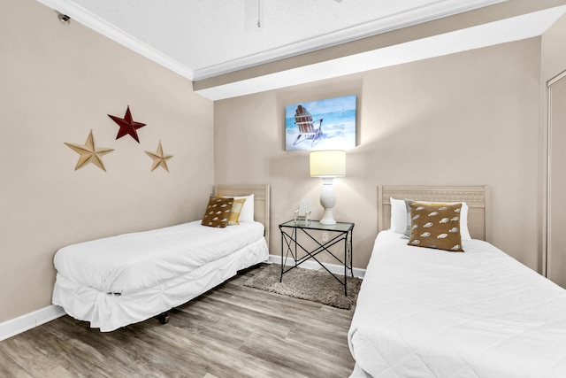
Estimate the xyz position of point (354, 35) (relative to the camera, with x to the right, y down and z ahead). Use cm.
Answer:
(73, -157, 240)

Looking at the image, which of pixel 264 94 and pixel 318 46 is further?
pixel 264 94

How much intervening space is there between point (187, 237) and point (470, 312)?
7.23 ft

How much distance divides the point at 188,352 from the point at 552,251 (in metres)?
3.10

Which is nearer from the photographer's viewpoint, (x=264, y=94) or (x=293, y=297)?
(x=293, y=297)

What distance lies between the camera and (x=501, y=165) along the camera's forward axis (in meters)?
2.29

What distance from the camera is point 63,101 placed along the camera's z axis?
207cm

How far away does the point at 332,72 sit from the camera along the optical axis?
2812 mm

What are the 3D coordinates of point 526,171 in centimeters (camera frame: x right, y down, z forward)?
(232, -17, 223)

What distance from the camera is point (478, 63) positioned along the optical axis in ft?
7.70

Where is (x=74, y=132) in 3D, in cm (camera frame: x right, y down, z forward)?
(-190, -52, 214)

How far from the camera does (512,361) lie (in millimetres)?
733

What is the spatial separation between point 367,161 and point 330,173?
0.54 m

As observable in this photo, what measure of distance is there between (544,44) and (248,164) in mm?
3325

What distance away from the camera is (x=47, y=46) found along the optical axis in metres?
1.98

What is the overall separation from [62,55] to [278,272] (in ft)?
10.1

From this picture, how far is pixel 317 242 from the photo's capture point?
298 cm

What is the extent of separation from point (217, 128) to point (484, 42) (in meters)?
3.35

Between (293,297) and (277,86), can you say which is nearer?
(293,297)

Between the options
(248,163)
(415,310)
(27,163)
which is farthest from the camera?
(248,163)

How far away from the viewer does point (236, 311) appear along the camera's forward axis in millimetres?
2102

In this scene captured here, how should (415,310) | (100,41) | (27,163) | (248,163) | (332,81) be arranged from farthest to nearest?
(248,163)
(332,81)
(100,41)
(27,163)
(415,310)

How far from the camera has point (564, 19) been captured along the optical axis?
1887 millimetres
